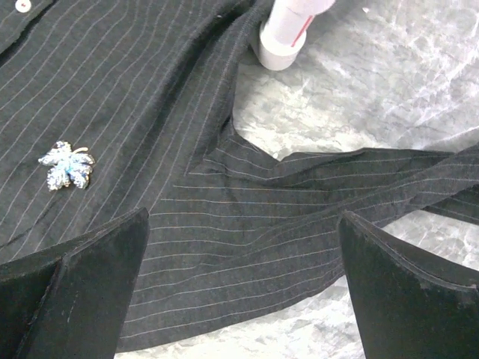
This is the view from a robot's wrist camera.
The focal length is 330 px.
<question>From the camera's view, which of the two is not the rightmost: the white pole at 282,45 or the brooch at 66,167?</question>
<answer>The brooch.</answer>
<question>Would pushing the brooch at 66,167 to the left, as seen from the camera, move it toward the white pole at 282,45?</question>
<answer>No.</answer>
